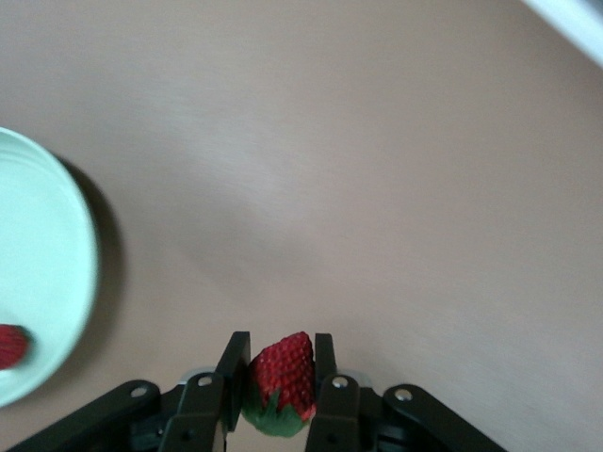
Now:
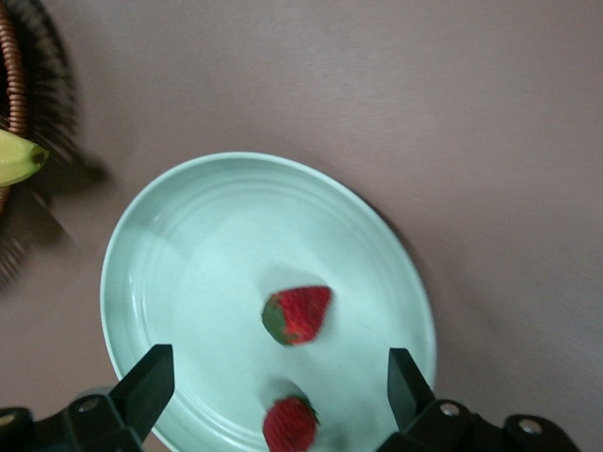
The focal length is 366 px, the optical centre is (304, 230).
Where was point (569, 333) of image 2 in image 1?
[201, 246]
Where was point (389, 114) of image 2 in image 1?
[87, 106]
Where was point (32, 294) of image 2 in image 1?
out of view
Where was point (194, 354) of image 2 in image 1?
out of view
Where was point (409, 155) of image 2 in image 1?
[99, 132]
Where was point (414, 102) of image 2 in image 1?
[102, 98]
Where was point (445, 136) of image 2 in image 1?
[121, 119]
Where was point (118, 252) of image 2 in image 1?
out of view
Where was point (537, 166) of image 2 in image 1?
[174, 136]
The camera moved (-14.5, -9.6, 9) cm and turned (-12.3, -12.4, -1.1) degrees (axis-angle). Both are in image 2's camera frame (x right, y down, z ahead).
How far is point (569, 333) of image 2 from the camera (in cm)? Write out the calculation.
Same point in image 1: (201, 246)
Lens distortion: small
With the camera's turn undone = (201, 246) rotated by (12.3, 12.4, 1.1) degrees = (283, 166)
Parallax in x = 283 - 569 = -286 px
Pixels from centre = 283 - 304 = -21 px
Depth = (focal length × move right - pixels from centre × move ahead) / parallax = (366 × (-14.5) - (-21) × 9) / (-286) = (-5307 - (-189)) / (-286) = -5118 / (-286) = 17.9 cm
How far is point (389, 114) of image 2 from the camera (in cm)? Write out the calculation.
Same point in image 1: (87, 106)
Lens distortion: small
With the camera's turn undone = (87, 106) rotated by (12.3, 12.4, 1.1) degrees = (171, 25)
Parallax in x = 171 - 389 = -218 px
Pixels from centre = 171 - 304 = -133 px
Depth = (focal length × move right - pixels from centre × move ahead) / parallax = (366 × (-14.5) - (-133) × 9) / (-218) = (-5307 - (-1197)) / (-218) = -4110 / (-218) = 18.9 cm
